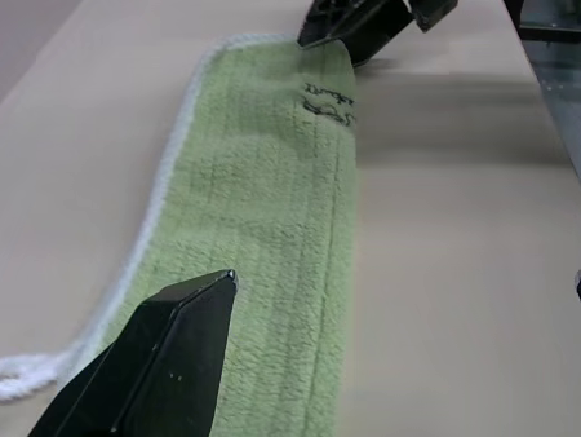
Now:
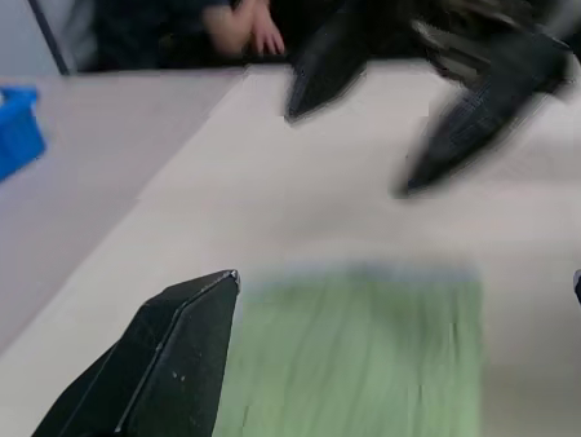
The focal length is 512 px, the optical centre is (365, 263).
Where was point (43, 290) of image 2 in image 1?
out of view
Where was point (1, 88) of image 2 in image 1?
out of view
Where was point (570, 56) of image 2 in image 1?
out of view
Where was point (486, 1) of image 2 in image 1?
out of view
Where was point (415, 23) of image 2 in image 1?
out of view
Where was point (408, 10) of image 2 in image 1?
out of view
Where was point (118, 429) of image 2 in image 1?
on the gripper
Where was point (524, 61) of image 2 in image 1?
out of view
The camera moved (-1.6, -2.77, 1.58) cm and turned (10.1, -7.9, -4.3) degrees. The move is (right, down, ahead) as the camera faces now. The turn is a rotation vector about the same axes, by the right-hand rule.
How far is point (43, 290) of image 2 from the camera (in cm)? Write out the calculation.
Same point in image 1: out of view, so can't triangulate
Estimated depth ≈ 32.7 cm
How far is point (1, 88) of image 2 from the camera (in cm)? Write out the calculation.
Same point in image 1: out of view, so can't triangulate
Estimated depth ≈ 48.7 cm
